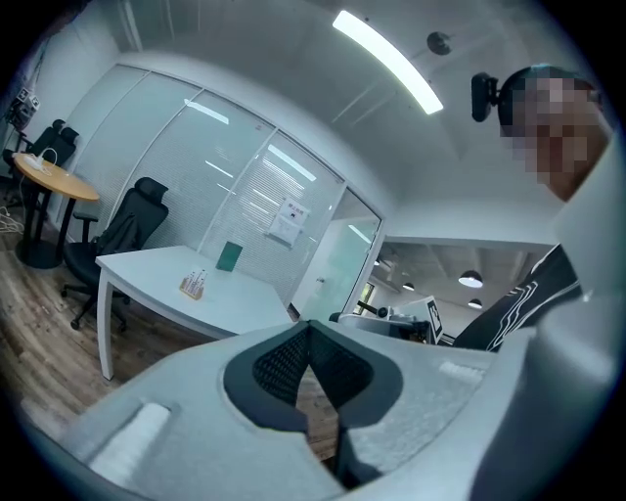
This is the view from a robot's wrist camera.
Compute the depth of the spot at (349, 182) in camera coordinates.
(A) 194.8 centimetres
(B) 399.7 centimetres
A

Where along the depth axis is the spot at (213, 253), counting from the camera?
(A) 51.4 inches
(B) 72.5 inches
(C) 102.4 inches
A

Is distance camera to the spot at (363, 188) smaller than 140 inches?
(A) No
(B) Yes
B

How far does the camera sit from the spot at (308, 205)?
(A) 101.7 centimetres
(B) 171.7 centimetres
B

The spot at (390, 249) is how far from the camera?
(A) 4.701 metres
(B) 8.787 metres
A

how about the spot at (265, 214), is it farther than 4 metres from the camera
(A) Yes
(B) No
B

